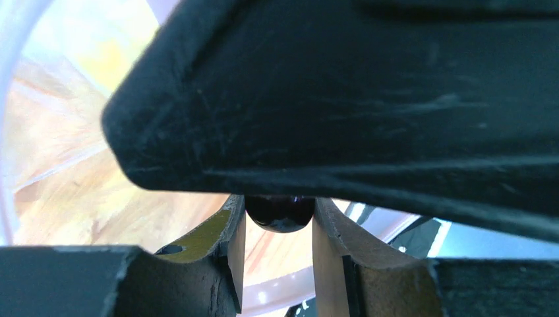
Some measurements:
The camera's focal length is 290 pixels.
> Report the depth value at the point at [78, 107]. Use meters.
Approximately 0.256 m.
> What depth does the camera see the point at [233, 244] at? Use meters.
Approximately 0.087 m.
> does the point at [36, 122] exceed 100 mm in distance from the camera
Yes.
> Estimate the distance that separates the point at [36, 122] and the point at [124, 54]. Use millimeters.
Approximately 97 mm.
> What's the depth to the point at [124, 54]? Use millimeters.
Approximately 268 mm.
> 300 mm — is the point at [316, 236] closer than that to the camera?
Yes.
